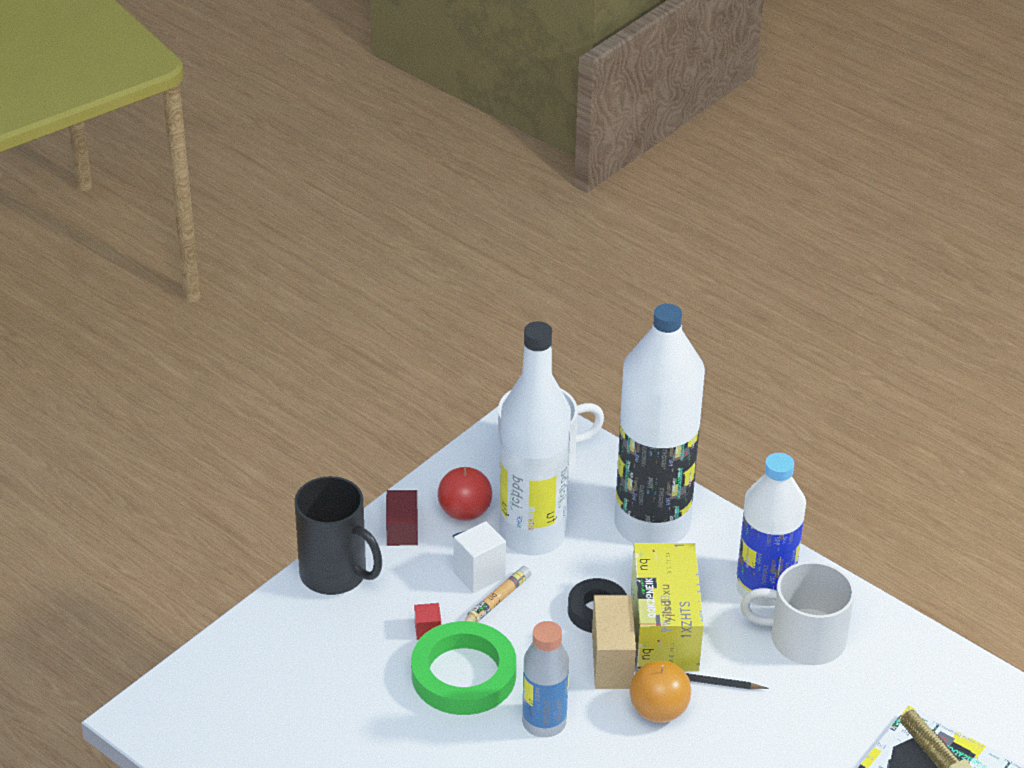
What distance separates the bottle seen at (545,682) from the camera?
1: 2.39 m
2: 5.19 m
1

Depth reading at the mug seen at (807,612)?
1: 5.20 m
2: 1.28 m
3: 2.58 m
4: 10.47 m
3

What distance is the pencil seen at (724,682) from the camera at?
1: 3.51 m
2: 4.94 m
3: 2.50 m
3

